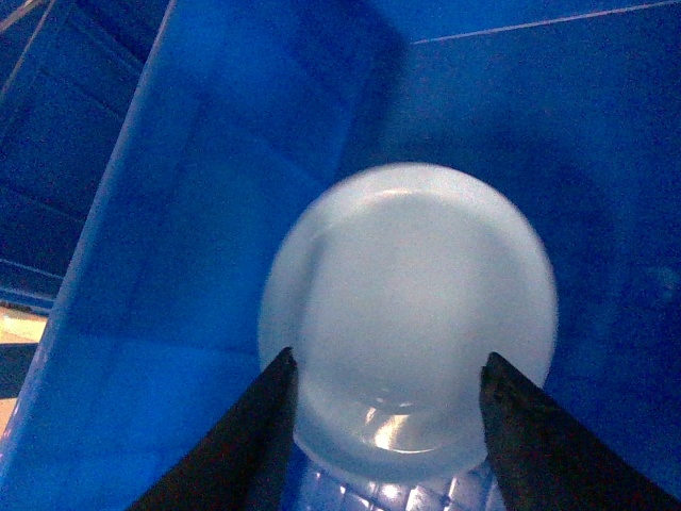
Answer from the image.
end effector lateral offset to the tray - right by 0.029m
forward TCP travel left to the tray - 0.153m
